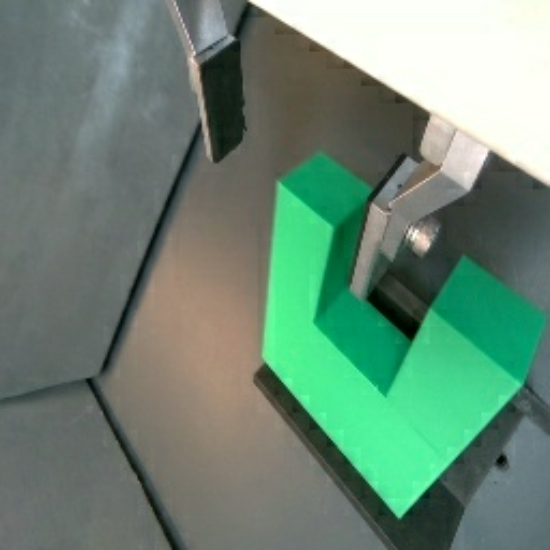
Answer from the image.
Q: Roughly how much farther back than the surface at (443, 291) is the surface at (366, 480), in centimetres? Answer in a sentence.
A: Relative to the camera, the surface at (366, 480) is deeper than the surface at (443, 291) by 6.1 cm.
Q: Tell me the distance between the surface at (336, 108) and the surface at (533, 469). Report lengths in centimetres. Answer in a sentence.
A: The real-world distance between the surface at (336, 108) and the surface at (533, 469) is approximately 19.3 cm.
Q: which is deeper the surface at (533, 469) or the surface at (340, 529)
Answer in a sentence.
A: Out of the surface at (533, 469) and the surface at (340, 529), the one further from the camera is the surface at (340, 529).
Q: I need the depth offset of the surface at (207, 357) relative to the surface at (336, 108), please. Report lengths in centimetres. Answer in a sentence.
A: From the viewpoint, the surface at (207, 357) is farther than the surface at (336, 108) by approximately 4.2 cm.
Q: What distance is there between the surface at (443, 291) and the surface at (207, 357), in centimetres? Answer in a sentence.
A: The 3D distance between the surface at (443, 291) and the surface at (207, 357) comes to 19.7 cm.
